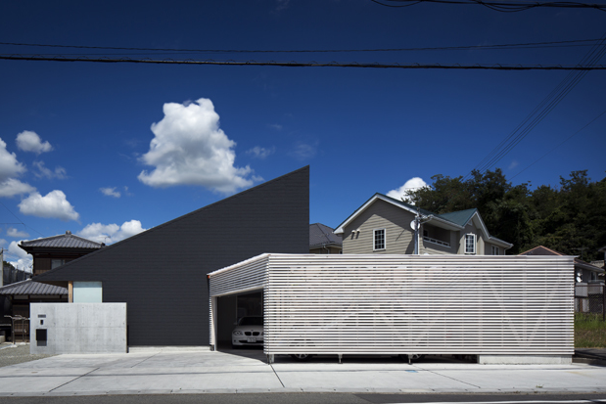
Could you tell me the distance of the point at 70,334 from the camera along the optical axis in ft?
60.9

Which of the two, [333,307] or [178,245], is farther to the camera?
[178,245]

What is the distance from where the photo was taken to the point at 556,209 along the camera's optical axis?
54.2m

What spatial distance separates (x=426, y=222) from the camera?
97.6 feet

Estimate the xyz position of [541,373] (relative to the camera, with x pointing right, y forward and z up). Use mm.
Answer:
(6254, 12687, -4495)

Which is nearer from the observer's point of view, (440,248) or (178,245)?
(178,245)

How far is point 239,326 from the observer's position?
19390mm

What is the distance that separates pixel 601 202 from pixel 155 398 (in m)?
58.8

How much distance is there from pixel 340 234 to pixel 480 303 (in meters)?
19.1

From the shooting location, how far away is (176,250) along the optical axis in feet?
65.8

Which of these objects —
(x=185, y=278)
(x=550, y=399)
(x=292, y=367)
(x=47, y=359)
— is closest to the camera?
(x=550, y=399)

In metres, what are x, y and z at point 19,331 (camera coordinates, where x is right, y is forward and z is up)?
(-15.19, 25.26, -6.93)

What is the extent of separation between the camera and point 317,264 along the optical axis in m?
14.5

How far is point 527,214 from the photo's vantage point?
51923 mm

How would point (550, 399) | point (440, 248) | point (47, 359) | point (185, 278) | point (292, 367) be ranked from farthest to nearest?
point (440, 248) > point (185, 278) > point (47, 359) > point (292, 367) > point (550, 399)

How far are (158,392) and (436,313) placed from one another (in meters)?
8.44

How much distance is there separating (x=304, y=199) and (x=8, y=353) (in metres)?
13.3

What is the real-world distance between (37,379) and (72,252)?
21903 millimetres

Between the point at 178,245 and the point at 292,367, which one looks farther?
the point at 178,245

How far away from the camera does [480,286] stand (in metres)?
14.7

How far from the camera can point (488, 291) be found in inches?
576

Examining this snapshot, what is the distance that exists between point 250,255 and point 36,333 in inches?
345

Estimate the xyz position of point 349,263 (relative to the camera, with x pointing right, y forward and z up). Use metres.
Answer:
(1.42, 14.54, -1.87)
